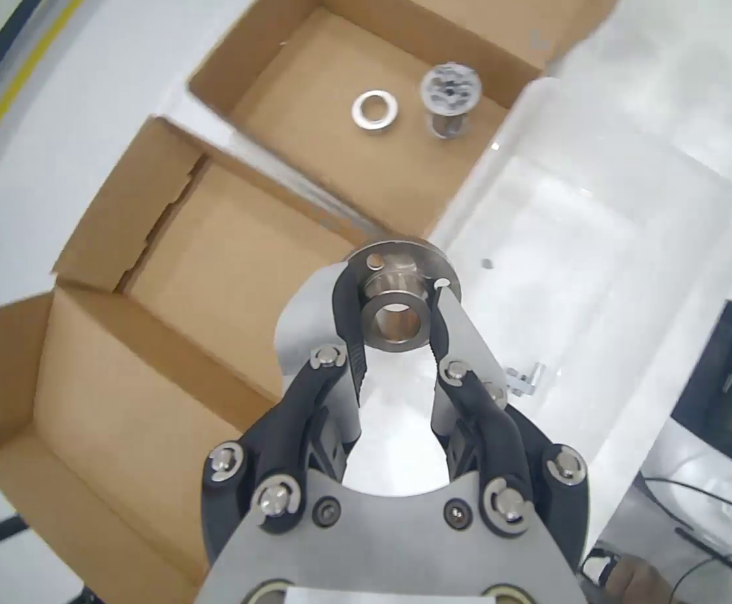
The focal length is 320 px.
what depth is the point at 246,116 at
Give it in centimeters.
approximately 39.7 centimeters
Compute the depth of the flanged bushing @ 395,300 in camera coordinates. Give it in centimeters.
approximately 12.9 centimeters
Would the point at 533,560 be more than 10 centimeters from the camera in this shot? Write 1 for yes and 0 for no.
0
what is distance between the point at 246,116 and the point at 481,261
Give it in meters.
approximately 0.346 meters
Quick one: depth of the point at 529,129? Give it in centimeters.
approximately 31.2 centimeters
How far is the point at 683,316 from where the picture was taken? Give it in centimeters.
approximately 30.6 centimeters
